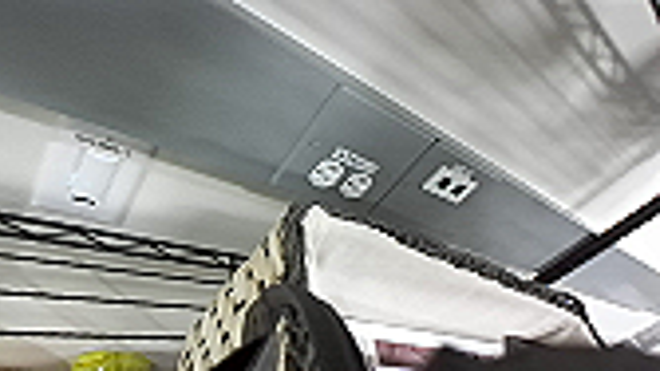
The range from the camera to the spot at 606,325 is 1150 millimeters.
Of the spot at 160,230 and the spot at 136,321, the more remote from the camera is the spot at 136,321.
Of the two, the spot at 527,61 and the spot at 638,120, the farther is the spot at 638,120.
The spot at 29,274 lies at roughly 396 millimeters from the camera.
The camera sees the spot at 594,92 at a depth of 451 millimeters.
